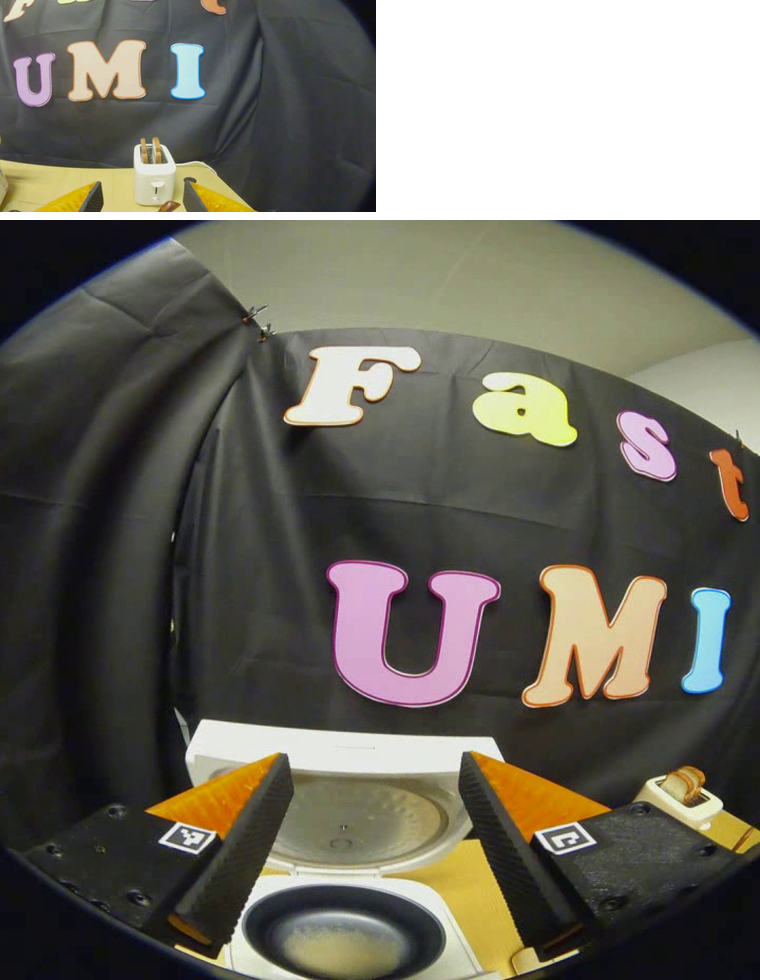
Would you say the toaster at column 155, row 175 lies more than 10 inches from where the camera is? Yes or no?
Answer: yes
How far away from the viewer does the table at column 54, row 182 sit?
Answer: I'd estimate 15.9 inches.
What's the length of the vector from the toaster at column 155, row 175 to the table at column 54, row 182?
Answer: Best guess: 16.8 inches.
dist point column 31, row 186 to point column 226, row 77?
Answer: It's about 41.8 inches.
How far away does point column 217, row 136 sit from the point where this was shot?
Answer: Around 33.6 inches.
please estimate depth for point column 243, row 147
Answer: Depth: 35.0 inches.
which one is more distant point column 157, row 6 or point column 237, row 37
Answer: It's point column 237, row 37.
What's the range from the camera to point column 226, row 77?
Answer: Close to 33.1 inches.
